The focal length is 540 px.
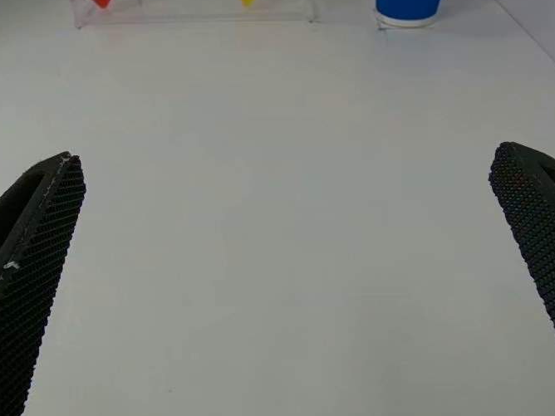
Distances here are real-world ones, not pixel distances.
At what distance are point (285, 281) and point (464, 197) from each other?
127mm

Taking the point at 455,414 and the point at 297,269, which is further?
the point at 297,269

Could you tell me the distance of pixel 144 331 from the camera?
0.25 metres

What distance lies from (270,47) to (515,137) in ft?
0.72

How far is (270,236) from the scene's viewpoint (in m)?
0.30

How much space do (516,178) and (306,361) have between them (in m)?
0.15

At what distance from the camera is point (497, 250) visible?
29.7 cm

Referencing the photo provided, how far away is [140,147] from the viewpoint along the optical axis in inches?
14.32

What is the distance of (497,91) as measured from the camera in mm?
424

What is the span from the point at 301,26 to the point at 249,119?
172mm

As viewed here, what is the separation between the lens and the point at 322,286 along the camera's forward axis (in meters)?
0.28

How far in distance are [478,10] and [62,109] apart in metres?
0.41

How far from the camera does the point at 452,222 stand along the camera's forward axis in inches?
12.28

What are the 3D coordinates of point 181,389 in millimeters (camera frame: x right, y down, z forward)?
(-41, 77, 231)

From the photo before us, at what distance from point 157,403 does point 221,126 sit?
21.1 cm

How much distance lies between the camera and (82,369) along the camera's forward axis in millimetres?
237

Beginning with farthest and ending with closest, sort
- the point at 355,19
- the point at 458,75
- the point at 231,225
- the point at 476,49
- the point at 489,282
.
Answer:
the point at 355,19 > the point at 476,49 > the point at 458,75 > the point at 231,225 > the point at 489,282

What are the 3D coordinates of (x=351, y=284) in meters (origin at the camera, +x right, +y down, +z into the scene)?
(0.037, 0.038, 0.277)

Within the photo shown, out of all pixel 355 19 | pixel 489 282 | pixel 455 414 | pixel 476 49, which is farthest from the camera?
pixel 355 19

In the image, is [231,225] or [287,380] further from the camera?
[231,225]

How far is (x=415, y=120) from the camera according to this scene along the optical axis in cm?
39.2

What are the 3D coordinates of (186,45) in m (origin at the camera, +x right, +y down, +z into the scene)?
(-0.083, -0.149, 0.484)

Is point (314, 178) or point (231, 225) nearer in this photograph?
point (231, 225)
